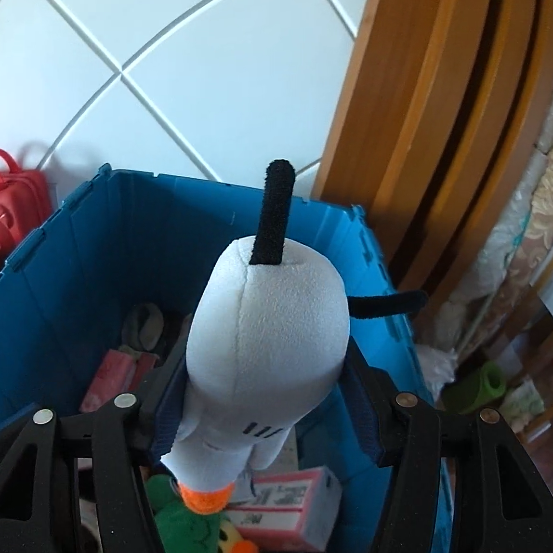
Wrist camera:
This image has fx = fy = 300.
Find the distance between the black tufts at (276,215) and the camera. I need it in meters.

about 0.091 m

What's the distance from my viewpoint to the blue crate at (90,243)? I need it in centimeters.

about 35.0 cm

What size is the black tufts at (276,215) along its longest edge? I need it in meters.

about 0.035 m

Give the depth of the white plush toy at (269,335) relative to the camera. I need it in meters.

about 0.083 m

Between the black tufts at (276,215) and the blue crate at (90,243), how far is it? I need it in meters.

about 0.354 m

